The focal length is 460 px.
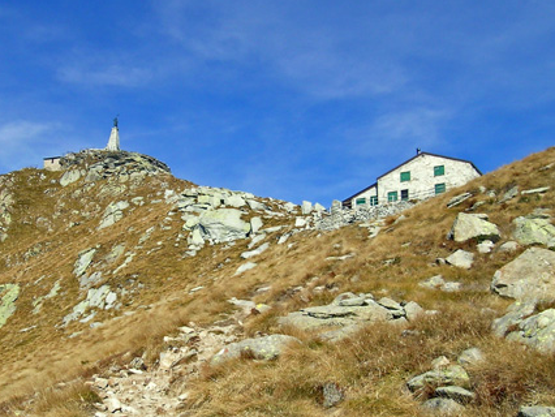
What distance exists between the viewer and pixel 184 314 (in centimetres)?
2073

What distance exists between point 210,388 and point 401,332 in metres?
5.36

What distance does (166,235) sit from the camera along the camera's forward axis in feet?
152

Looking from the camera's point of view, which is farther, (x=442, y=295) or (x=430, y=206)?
(x=430, y=206)

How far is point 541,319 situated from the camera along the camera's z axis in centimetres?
1008

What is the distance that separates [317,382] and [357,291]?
8.43m

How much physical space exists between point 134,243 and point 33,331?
1320 cm

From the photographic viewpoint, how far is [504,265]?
1769 centimetres

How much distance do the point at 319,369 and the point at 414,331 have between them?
115 inches

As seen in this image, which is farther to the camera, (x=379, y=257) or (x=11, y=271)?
(x=11, y=271)

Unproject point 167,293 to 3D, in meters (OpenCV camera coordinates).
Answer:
(-8.35, 6.50, 33.40)

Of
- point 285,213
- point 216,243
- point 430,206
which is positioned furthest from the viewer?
point 285,213

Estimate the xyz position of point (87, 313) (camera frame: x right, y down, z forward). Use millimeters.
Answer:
(-16031, 8919, 36832)

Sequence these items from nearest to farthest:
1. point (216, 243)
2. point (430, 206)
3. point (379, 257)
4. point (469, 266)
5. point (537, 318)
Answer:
point (537, 318), point (469, 266), point (379, 257), point (430, 206), point (216, 243)

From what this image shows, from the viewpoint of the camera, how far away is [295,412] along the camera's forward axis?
944cm

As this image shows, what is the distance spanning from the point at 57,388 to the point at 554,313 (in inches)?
550

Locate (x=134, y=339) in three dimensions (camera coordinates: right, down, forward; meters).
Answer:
(-6.07, 5.59, 18.61)

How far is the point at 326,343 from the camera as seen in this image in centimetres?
1316

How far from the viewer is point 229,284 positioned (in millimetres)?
26668

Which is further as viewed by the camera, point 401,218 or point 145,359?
point 401,218

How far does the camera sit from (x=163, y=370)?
14943 millimetres

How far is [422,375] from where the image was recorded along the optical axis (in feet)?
31.5

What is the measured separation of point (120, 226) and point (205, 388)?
1878 inches
